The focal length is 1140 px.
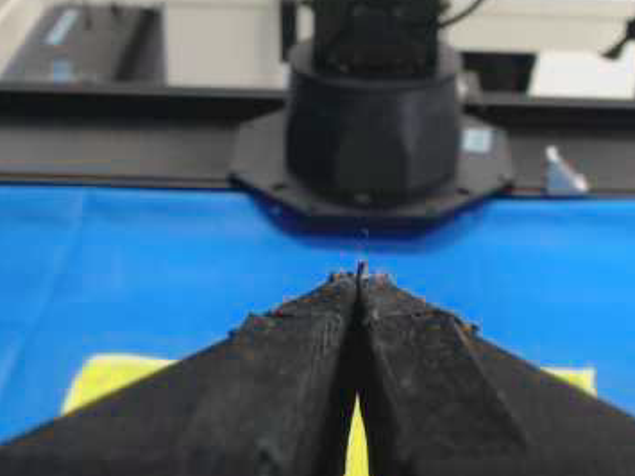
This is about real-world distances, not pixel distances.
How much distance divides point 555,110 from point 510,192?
0.137 metres

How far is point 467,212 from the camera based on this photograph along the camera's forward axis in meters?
0.792

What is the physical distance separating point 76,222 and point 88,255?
0.046 meters

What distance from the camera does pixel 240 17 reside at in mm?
1327

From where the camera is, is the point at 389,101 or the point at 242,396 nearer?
the point at 242,396

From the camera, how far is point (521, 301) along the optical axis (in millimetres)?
695

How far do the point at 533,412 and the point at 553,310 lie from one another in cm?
61.2

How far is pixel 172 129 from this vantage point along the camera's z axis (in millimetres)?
912

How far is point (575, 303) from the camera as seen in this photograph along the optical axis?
69.3 centimetres

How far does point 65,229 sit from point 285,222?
0.148 m

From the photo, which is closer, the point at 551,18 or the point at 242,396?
the point at 242,396

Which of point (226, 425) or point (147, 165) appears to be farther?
point (147, 165)

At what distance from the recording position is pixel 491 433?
84 mm

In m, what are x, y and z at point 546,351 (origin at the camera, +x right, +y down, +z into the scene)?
(0.131, 0.065, 0.647)

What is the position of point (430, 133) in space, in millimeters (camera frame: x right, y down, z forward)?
(74, -69, 747)

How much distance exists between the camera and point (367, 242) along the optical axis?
758mm

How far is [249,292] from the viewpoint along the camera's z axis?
70.0cm
